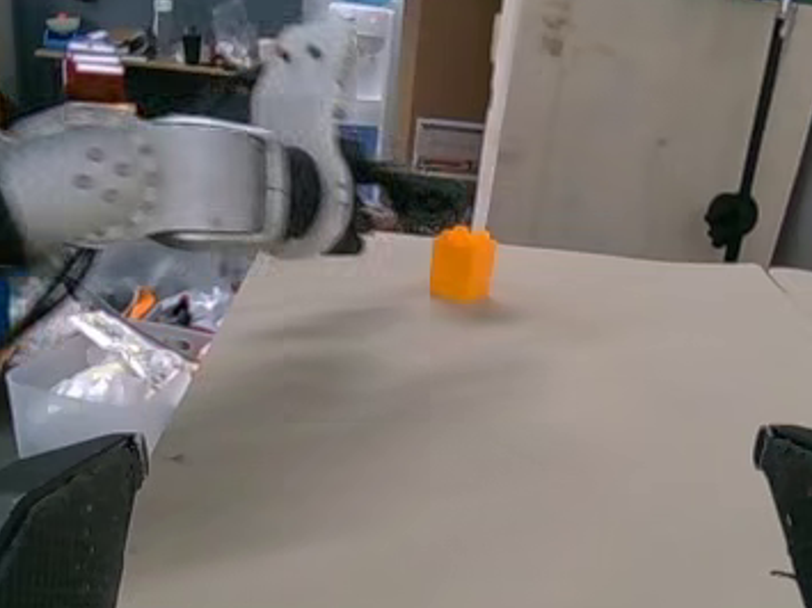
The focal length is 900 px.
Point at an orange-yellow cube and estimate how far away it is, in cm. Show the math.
Pixel: (463, 266)
Edges: (457, 300), (468, 230)
Apparent span = √((468 − 457)² + (300 − 230)²) = 71 px
True span ≈ 4.5 cm
Depth = focal length × true span ÷ apparent span = 900 × 4.5 ÷ 71 = 57.0 cm
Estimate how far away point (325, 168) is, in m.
0.444
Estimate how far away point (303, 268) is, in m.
0.613
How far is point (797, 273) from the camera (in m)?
0.741
